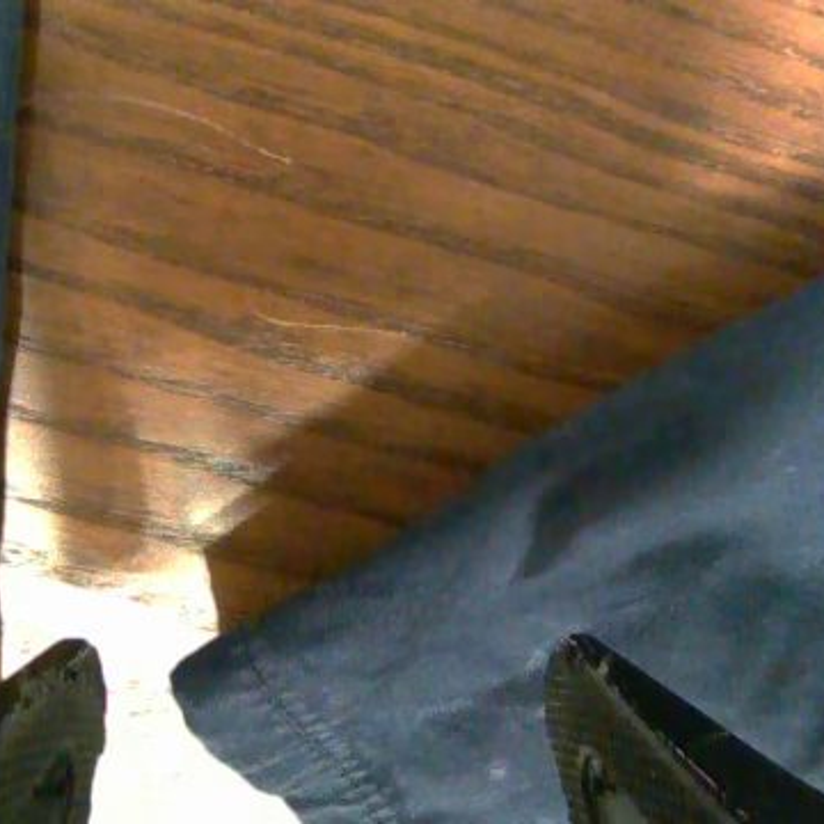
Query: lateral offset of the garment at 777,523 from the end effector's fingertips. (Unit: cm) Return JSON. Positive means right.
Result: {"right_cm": 7.1}
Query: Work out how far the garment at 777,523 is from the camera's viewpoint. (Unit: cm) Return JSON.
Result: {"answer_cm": 11.6}
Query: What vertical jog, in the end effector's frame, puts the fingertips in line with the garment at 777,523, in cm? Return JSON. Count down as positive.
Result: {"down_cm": -0.6}
